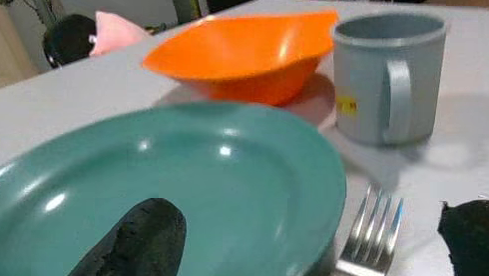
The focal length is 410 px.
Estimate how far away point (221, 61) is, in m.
0.421
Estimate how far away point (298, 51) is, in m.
0.411
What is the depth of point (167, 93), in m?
0.420
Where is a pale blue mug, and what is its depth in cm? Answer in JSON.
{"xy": [387, 54], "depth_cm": 24.4}
